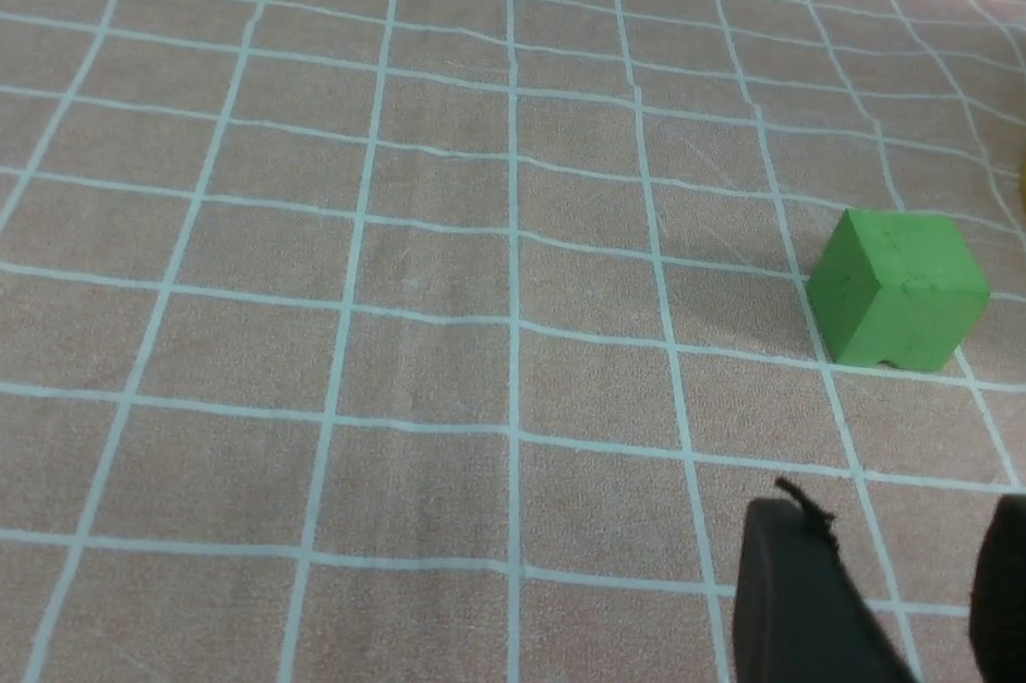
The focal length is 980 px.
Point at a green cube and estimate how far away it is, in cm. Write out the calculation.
Location: (897, 289)
Edge pixels: (806, 283), (989, 298)
Size in pixels = √((989 − 806)² + (298 − 283)²) = 184 px
Real size ≈ 5.2 cm
Distance from the camera = focal length × real size / size in pixels = 980 × 5.2 / 184 = 27.7 cm
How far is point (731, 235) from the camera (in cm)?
32.1
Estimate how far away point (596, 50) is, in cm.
39.0
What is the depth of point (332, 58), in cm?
35.3
